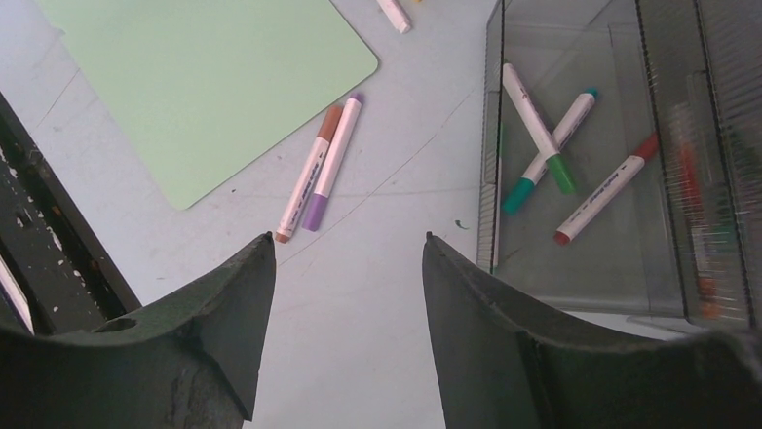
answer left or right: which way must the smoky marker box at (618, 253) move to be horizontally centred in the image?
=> Left
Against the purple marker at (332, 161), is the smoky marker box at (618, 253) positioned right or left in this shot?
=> Right
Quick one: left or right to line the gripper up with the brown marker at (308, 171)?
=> Left
